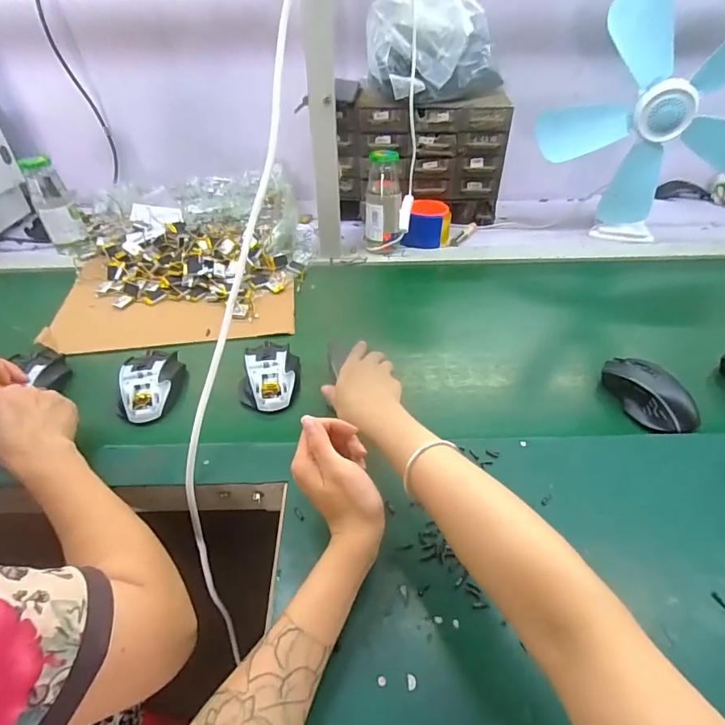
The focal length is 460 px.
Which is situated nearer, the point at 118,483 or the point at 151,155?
the point at 118,483

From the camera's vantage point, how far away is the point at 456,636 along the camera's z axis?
0.368 metres

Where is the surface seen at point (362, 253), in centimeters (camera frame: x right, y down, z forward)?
(0.1, -19.4, 82.5)

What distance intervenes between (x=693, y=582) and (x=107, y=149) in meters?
1.168

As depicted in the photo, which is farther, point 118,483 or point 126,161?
point 126,161

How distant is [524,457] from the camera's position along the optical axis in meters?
0.491

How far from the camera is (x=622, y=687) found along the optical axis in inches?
8.95

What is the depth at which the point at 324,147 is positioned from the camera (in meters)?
0.709

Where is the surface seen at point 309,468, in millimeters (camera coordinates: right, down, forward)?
(-43, 86, 377)

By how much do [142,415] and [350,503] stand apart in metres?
0.319

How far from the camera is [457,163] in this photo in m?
0.846

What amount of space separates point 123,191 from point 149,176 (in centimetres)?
12.0

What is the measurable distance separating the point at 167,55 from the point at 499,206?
2.367 ft

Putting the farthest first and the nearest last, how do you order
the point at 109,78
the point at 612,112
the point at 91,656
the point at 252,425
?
the point at 109,78 → the point at 612,112 → the point at 252,425 → the point at 91,656

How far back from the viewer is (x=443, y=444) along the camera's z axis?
1.297 feet

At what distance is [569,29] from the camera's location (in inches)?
32.22

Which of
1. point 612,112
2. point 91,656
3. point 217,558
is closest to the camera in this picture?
point 91,656

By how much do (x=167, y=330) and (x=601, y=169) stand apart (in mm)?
958

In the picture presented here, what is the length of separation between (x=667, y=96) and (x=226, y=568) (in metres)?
0.937

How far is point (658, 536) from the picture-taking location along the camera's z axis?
0.430m

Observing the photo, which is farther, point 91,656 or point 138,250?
point 138,250

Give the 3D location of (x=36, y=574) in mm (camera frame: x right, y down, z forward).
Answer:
(-225, 147, 320)

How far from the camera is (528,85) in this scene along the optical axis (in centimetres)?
91.2
